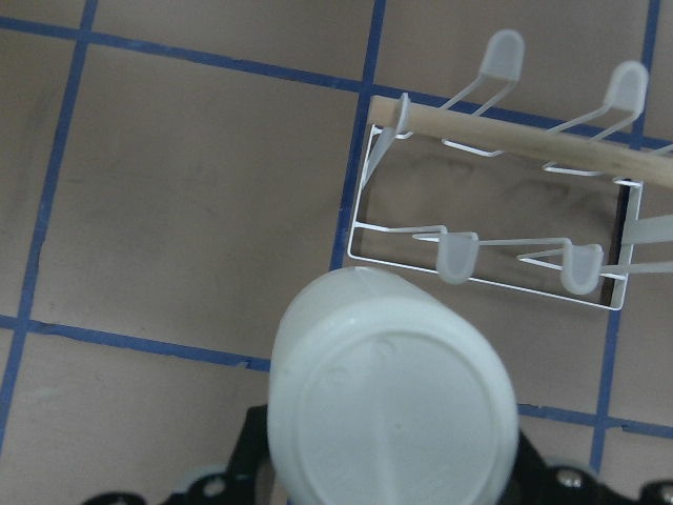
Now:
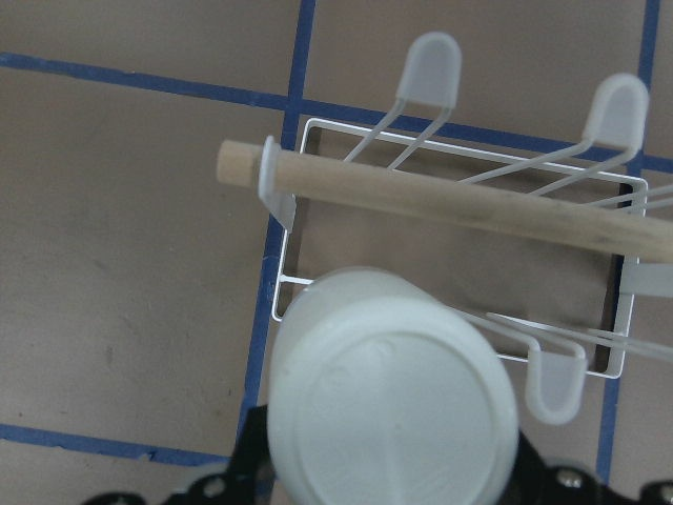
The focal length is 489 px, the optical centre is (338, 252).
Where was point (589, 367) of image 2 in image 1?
[597, 299]
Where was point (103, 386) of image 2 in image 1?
[211, 308]
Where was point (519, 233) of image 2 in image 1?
[563, 160]
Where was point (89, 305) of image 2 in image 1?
[201, 243]
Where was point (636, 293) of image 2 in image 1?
[635, 242]
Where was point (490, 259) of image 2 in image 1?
[520, 215]
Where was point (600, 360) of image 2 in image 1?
[605, 296]
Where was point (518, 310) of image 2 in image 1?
[542, 256]
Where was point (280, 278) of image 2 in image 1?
[354, 224]
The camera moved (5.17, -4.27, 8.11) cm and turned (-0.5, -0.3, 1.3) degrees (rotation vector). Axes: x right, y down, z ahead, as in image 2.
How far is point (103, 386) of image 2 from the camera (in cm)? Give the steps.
Match in image 1: (211, 308)
Lens distortion: small
Corrected for the turn = (211, 308) rotated by (0.5, 0.3, -1.3) degrees = (215, 306)
Shift in x = 215 - 103 = 112 px
Pixels from centre = 215 - 338 = -123 px
Depth = (focal length * move right - pixels from centre * move ahead) / shift = (489 * 5.17 - (-123) * 8.11) / 112 = (2528.13 - (-997.53)) / 112 = 3525.66 / 112 = 31.5 cm
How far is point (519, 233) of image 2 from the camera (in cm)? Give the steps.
Match in image 1: (563, 160)
Lens distortion: small
Corrected for the turn = (563, 160) rotated by (0.5, 0.3, -1.3) degrees = (564, 150)
Shift in y = 150 - 233 = -83 px
Pixels from centre = 150 - 252 = -102 px
Depth = (focal length * move down - pixels from centre * move ahead) / shift = (489 * (-4.27) - (-102) * 8.11) / (-83) = (-2088.03 - (-827.22)) / (-83) = -1260.81 / (-83) = 15.2 cm
